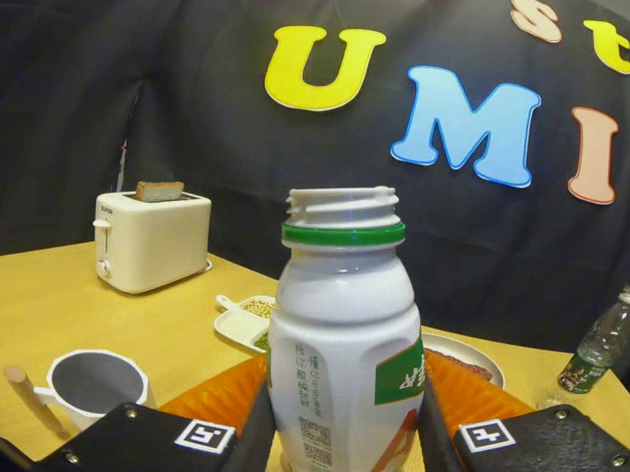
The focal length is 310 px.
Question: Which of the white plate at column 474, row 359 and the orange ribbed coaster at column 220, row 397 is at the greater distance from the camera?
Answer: the white plate

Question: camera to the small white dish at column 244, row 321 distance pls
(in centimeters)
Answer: 40.8 centimeters

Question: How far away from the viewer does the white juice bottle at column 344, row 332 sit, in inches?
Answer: 3.3 inches

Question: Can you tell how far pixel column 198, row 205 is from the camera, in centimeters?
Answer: 53.1 centimeters

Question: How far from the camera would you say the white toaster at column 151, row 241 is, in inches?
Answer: 17.6 inches

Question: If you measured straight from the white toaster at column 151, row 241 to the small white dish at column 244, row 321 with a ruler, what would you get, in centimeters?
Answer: 20.5 centimeters

